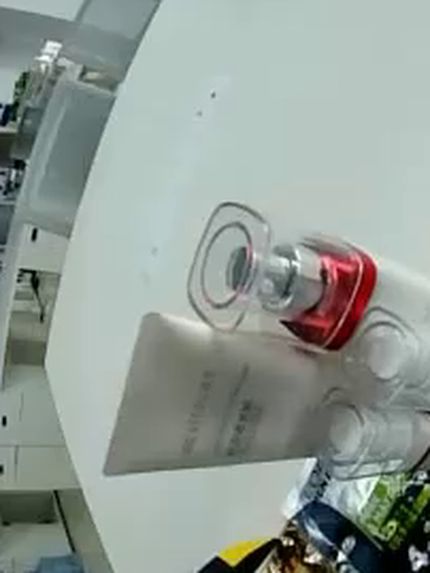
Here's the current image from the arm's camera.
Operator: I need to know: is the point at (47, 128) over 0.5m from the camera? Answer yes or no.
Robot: yes
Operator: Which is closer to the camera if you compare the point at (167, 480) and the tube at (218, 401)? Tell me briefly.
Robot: The tube at (218, 401) is closest.
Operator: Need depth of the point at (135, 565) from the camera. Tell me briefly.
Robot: The camera is 0.537m from the point at (135, 565).
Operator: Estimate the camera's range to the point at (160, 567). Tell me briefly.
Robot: 0.473m.
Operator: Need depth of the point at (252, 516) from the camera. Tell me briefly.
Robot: Estimated at 0.346m.
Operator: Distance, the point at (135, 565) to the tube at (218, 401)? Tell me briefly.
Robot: The distance is about 0.535m.
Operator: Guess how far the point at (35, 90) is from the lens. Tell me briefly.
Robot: Roughly 3.319m.
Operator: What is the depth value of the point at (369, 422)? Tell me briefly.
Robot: The depth is 0.137m.
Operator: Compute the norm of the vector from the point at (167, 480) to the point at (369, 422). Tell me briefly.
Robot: approx 0.407m
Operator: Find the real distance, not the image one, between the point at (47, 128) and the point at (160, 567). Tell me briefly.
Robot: Roughly 1.124m in a straight line.
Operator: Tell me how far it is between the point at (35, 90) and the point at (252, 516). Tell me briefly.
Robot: Close to 3.856m.
